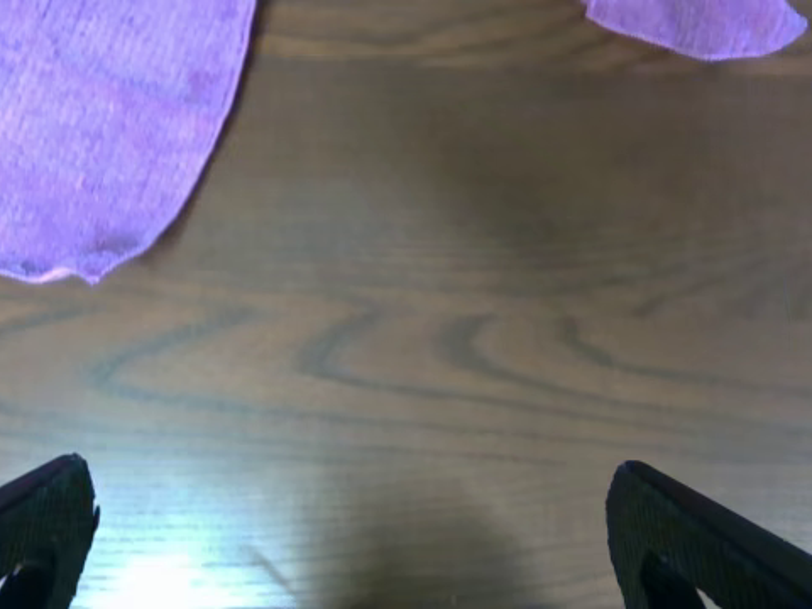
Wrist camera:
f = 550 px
To bring the tool in line with the fluffy purple terry cloth near 713,31, nudge it right.
In the gripper's frame, the fluffy purple terry cloth near 713,31's up/down displacement from the approach line is 8.5 cm up.
The forward offset of the fluffy purple terry cloth near 713,31 from the gripper's fingertips along the approach axis is 32.9 cm.
